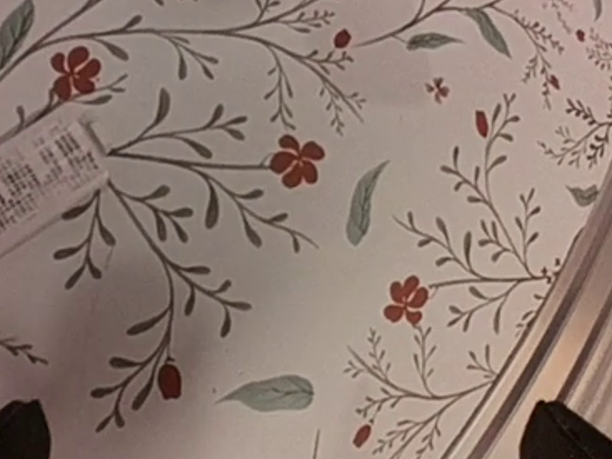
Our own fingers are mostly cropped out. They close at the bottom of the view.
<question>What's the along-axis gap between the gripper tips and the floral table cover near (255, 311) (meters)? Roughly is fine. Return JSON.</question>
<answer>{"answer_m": 0.07}</answer>
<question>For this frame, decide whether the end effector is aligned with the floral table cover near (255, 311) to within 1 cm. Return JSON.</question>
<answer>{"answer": false}</answer>
